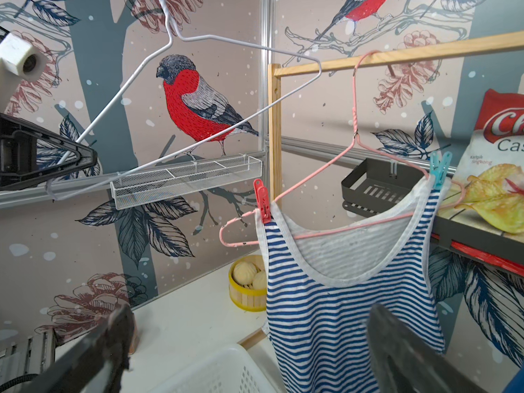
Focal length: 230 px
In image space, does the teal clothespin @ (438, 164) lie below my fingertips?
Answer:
No.
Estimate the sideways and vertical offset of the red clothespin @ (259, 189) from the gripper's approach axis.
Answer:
Move 1.2 cm to the right and 4.9 cm down.
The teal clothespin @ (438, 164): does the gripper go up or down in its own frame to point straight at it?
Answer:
It's down in the gripper's frame.
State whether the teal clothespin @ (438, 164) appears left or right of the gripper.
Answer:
The answer is right.
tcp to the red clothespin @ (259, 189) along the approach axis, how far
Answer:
19.3 cm.
